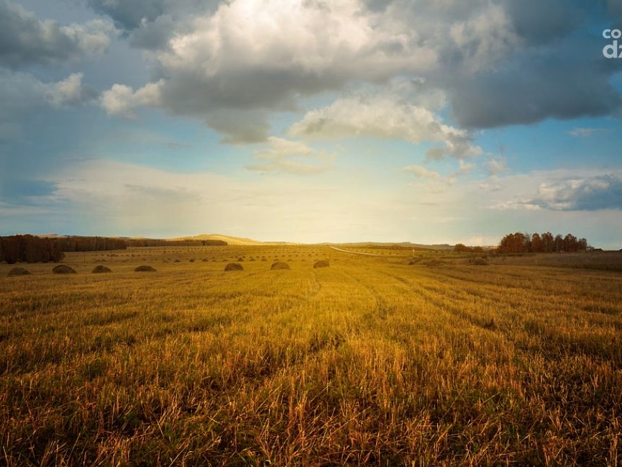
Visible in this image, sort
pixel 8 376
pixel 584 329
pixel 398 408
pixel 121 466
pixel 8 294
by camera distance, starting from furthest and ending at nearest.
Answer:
pixel 8 294, pixel 584 329, pixel 8 376, pixel 398 408, pixel 121 466

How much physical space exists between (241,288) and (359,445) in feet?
52.4

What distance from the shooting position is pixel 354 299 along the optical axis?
566 inches

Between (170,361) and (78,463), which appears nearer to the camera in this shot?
(78,463)

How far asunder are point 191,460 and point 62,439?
1.63 meters

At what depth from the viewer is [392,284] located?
2082 centimetres

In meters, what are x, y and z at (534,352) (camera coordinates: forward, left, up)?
(6.69, -4.93, -2.63)

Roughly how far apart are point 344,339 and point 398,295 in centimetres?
871

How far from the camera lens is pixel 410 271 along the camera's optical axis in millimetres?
34540

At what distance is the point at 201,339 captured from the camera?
7.62 metres

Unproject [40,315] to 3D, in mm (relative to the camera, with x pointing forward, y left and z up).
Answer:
(10814, 9051, -2780)

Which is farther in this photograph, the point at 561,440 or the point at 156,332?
the point at 156,332

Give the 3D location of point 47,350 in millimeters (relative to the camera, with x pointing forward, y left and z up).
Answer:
(6750, 5520, -2461)

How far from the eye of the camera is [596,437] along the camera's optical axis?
133 inches

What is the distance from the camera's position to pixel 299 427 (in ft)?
11.9

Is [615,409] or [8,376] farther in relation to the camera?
[8,376]

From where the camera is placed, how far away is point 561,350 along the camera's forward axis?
6839mm

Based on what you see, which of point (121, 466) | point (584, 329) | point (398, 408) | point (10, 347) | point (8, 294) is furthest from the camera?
point (8, 294)

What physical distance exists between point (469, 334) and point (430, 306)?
4.52 meters

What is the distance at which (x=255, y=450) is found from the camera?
330 centimetres

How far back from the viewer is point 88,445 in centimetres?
344

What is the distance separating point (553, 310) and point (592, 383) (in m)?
8.06

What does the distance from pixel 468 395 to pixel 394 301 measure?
9.54 meters
